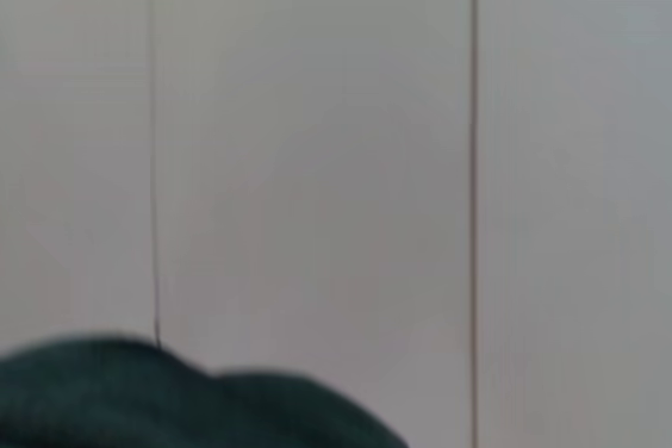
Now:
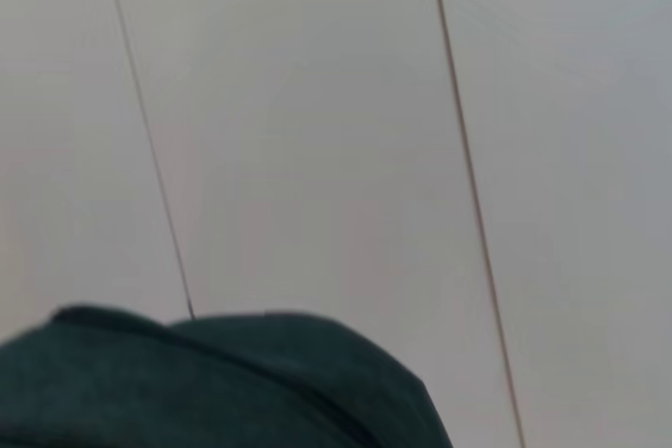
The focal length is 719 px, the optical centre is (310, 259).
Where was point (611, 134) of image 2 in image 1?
[624, 239]
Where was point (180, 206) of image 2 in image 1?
[169, 234]
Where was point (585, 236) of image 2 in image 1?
[582, 336]
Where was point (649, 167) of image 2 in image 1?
[657, 279]
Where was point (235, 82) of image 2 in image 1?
[250, 122]
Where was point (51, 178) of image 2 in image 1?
[40, 182]
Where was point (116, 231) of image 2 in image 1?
[96, 248]
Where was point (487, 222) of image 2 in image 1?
[484, 304]
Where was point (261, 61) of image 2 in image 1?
[281, 106]
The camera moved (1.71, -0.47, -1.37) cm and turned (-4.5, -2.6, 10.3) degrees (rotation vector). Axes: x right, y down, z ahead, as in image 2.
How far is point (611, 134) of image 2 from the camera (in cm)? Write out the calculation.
Match in image 1: (624, 239)
Lens distortion: small
With the camera's turn undone = (624, 239) rotated by (4.5, 2.6, -10.3) degrees = (652, 121)
Shift in x = 652 - 611 = 41 px
Pixels from centre = 652 - 310 = 342 px
Depth = (focal length * move right - pixels from centre * move ahead) / shift = (719 * 1.71 - 342 * (-1.37)) / 41 = (1229.49 - (-468.54)) / 41 = 1698.03 / 41 = 41.4 cm
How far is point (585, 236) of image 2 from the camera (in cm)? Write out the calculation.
Match in image 1: (582, 336)
Lens distortion: small
With the camera's turn undone = (582, 336) rotated by (4.5, 2.6, -10.3) degrees = (624, 227)
Shift in x = 624 - 585 = 39 px
Pixels from centre = 624 - 310 = 314 px
Depth = (focal length * move right - pixels from centre * move ahead) / shift = (719 * 1.71 - 314 * (-1.37)) / 39 = (1229.49 - (-430.18)) / 39 = 1659.67 / 39 = 42.6 cm
